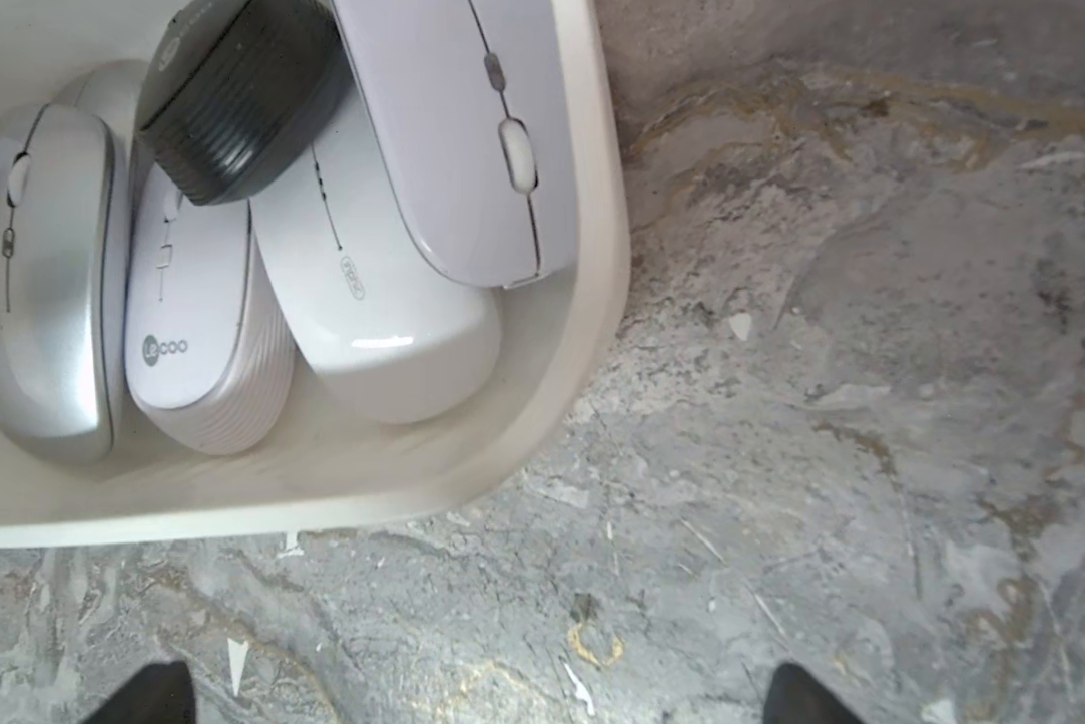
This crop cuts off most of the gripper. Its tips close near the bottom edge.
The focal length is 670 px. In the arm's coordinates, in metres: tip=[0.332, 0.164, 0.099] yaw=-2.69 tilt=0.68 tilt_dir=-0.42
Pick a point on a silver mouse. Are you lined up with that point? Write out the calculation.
Silver mouse: pixel (39, 284)
Where the gripper would land, going straight down: (639, 536)
Gap right in the picture ~ -0.189 m
Gap up in the picture ~ 0.063 m
Picture right, in the arm's axes = (cos(yaw), sin(yaw)) = (cos(-2.69), sin(-2.69)) = (-0.900, -0.436)
Picture up, in the arm's axes = (-sin(yaw), cos(yaw)) = (0.436, -0.900)
Move = gap right * picture right + gap up * picture up = -0.189 * (-0.900, -0.436) + 0.063 * (0.436, -0.900) = (0.198, 0.026) m
New position = tip + move = (0.332, 0.164) + (0.198, 0.026) = (0.530, 0.190) m
Distance to move = sqrt(0.198**2 + 0.026**2) = 0.200 m
Lined up (within 0.02 m)? 0.200 >= 0.02, so no
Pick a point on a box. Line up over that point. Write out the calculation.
Box: pixel (594, 137)
Where the gripper would land, going straight down: (639, 536)
Gap right in the picture ~ 0.011 m (as if seen from straight overhead; perspective puts the point's pixel left of the landing spot)
Gap up in the picture ~ 0.077 m
Picture right, in the arm's axes = (cos(yaw), sin(yaw)) = (cos(-2.69), sin(-2.69)) = (-0.900, -0.436)
Picture up, in the arm's axes = (-sin(yaw), cos(yaw)) = (0.436, -0.900)
Move = gap right * picture right + gap up * picture up = 0.011 * (-0.900, -0.436) + 0.077 * (0.436, -0.900) = (0.024, -0.074) m
New position = tip + move = (0.332, 0.164) + (0.024, -0.074) = (0.356, 0.090) m
Distance to move = sqrt(0.024**2 + (-0.074)**2) = 0.078 m
Lined up before moving (within 0.02 m)? 0.078 >= 0.02, so no
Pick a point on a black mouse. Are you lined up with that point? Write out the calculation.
Black mouse: pixel (236, 86)
Where the gripper would land, going straight down: (639, 536)
Gap right in the picture ~ -0.080 m
Gap up in the picture ~ 0.102 m
Picture right, in the arm's axes = (cos(yaw), sin(yaw)) = (cos(-2.69), sin(-2.69)) = (-0.900, -0.436)
Picture up, in the arm's axes = (-sin(yaw), cos(yaw)) = (0.436, -0.900)
Move = gap right * picture right + gap up * picture up = -0.080 * (-0.900, -0.436) + 0.102 * (0.436, -0.900) = (0.116, -0.057) m
New position = tip + move = (0.332, 0.164) + (0.116, -0.057) = (0.448, 0.107) m
Distance to move = sqrt(0.116**2 + (-0.057)**2) = 0.129 m
Lined up (within 0.02 m)? 0.129 >= 0.02, so no
